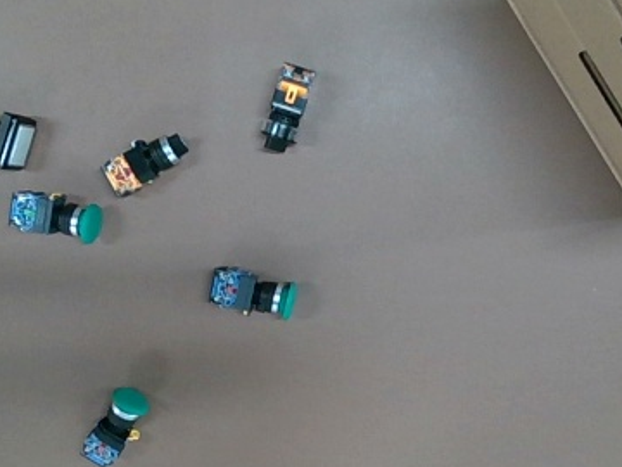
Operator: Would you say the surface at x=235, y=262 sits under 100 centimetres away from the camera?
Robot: yes
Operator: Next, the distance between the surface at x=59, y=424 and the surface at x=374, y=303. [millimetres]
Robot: ~344 millimetres
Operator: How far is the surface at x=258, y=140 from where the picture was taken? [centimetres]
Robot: ~63.3 centimetres
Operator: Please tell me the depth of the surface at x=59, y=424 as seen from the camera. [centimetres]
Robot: ~66.8 centimetres
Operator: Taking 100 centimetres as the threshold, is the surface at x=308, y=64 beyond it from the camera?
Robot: no
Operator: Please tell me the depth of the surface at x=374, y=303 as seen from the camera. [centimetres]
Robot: ~65.0 centimetres
